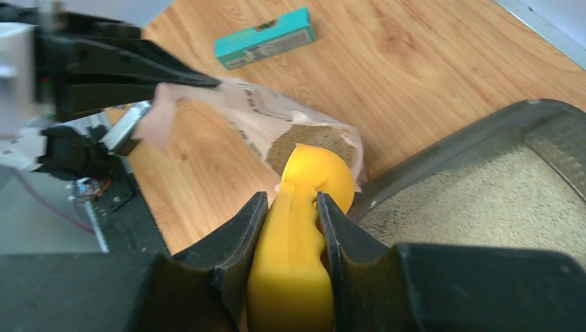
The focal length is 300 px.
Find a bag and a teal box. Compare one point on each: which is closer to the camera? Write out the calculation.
Bag: at (276, 117), depth ≈ 28.2 cm
Teal box: at (262, 38), depth ≈ 53.2 cm
Compare the depths: 28.2 < 53.2
Closer: bag
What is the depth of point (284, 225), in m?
0.11
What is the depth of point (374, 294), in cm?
4.8
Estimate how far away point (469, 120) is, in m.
0.45
